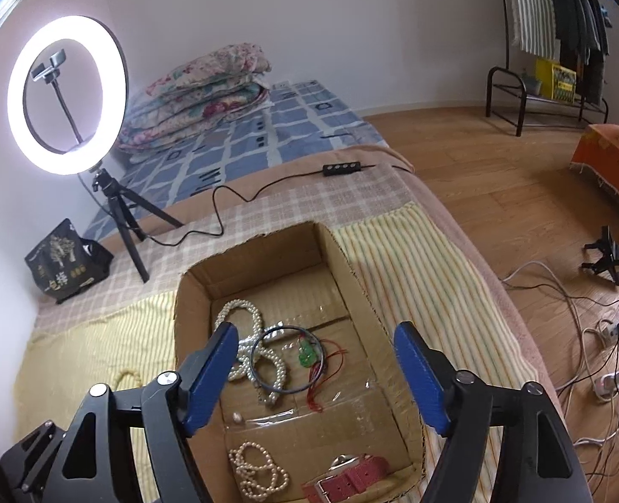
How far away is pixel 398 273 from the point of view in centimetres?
27.9

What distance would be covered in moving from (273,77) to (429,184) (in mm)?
1057

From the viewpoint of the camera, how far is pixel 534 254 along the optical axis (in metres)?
0.587

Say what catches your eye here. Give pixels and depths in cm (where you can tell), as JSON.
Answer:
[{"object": "pearls", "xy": [257, 328], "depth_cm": 26.1}, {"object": "pendant", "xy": [306, 352], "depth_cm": 24.1}, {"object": "ring light", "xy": [65, 95]}]

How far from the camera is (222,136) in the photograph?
846 mm

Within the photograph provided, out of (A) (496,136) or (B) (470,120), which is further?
(B) (470,120)

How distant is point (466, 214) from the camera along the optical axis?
761mm

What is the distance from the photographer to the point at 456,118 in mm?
1296

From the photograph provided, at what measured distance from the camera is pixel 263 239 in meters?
0.279

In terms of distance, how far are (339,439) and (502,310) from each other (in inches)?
8.39

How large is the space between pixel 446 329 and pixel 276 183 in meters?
0.379

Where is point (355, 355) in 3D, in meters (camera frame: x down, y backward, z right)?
(0.098, -0.230, 0.043)

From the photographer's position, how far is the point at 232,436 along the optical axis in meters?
0.194

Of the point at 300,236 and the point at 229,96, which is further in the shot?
the point at 229,96

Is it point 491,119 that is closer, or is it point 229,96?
point 229,96

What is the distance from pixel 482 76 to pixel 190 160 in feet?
6.399

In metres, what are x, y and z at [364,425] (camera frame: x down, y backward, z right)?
(0.146, -0.181, 0.046)

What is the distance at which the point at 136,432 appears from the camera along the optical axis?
0.206 m
